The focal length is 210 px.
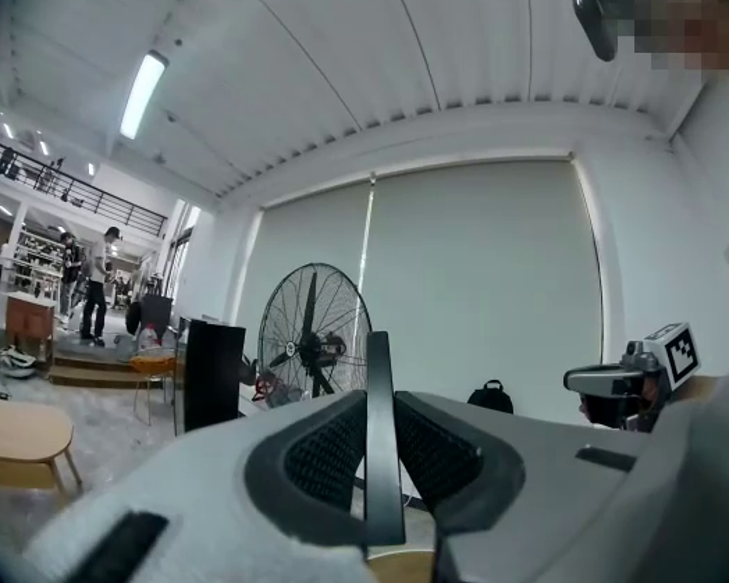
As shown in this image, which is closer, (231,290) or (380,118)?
(380,118)

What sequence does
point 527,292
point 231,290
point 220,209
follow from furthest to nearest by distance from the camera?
point 220,209 → point 231,290 → point 527,292

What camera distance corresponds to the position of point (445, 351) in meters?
1.30

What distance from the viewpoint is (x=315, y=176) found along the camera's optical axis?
210.6 centimetres

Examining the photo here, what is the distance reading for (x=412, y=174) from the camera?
172.4 cm

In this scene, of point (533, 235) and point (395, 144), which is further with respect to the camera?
point (395, 144)

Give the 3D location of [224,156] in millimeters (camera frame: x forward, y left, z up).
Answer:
(2089, 1763, 1663)

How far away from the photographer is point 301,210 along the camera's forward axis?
2332 mm

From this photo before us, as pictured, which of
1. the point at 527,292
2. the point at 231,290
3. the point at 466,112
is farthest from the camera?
the point at 231,290

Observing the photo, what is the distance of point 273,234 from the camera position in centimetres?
248.2

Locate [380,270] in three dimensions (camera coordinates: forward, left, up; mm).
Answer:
(1664, -127, 168)

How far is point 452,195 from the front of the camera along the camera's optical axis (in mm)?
1502

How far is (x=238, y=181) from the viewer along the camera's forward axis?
8.653 ft

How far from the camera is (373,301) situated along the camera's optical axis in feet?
5.37

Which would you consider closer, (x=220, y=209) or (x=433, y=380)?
(x=433, y=380)

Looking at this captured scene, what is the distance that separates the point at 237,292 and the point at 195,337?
4.988ft

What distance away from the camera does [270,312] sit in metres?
1.12

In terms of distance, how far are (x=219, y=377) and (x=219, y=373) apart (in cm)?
3.0

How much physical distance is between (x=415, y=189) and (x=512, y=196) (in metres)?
0.80

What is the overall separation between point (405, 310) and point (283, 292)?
0.85 m

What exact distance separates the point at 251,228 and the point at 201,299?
1341 mm

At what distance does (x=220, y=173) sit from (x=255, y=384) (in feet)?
9.18

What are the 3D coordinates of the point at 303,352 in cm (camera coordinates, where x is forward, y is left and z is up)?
(91.7, 27.4, -27.6)
